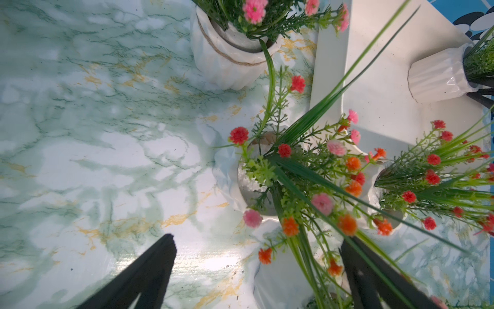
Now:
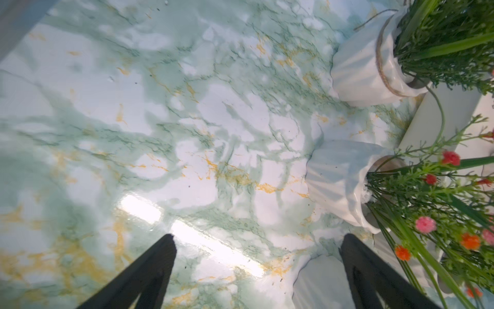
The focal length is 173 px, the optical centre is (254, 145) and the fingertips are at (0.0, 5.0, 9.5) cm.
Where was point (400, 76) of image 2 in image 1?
[237, 46]
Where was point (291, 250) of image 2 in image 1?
[235, 263]
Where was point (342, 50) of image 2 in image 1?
[191, 39]
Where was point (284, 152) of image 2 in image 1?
[179, 173]
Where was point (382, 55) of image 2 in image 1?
[206, 33]
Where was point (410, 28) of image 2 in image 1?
out of view
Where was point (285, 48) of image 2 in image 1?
[126, 65]
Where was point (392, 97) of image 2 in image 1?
[251, 69]
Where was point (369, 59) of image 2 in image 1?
[202, 42]
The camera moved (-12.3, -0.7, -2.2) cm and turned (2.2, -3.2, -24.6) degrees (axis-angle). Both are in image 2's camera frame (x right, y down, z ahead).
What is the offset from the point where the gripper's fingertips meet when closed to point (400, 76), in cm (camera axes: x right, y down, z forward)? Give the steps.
Match in image 1: (237, 46)
Lens distortion: small
Corrected for the turn = (237, 46) rotated by (-2.2, 3.2, 24.6) degrees = (287, 58)
Parallax in x = 287 - 400 = -113 px
Pixels from centre = 287 - 254 = 33 px
Depth = (focal length × move right - pixels from centre × move ahead) / parallax = (173 × (-12.3) - 33 × (-2.2)) / (-113) = (-2127.9 - (-72.6)) / (-113) = -2055.3 / (-113) = 18.2 cm
Right of the camera ≈ 15.4 cm
Down from the camera ≈ -6.8 cm
Offset = (right, down, depth) - fingertips = (15.4, -6.8, 18.2) - (0.0, 5.0, 9.5) = (15.4, -11.8, 8.7) cm
Is that point where the fingertips would close? no
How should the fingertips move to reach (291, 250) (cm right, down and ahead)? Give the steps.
Match in image 1: (235, 263)
Lens distortion: small
Corrected for the turn = (235, 263) rotated by (-2.2, 3.2, 24.6) degrees = (195, 254)
Parallax in x = 195 - 291 = -96 px
Pixels from centre = 195 - 254 = -59 px
Depth = (focal length × move right - pixels from centre × move ahead) / parallax = (173 × (-12.3) - (-59) × (-2.2)) / (-96) = (-2127.9 - 129.8) / (-96) = -2257.7 / (-96) = 23.5 cm
Right of the camera ≈ 5.0 cm
Down from the camera ≈ 13.3 cm
Offset = (right, down, depth) - fingertips = (5.0, 13.3, 23.5) - (0.0, 5.0, 9.5) = (5.0, 8.3, 14.0) cm
Is that point where the fingertips would close? no
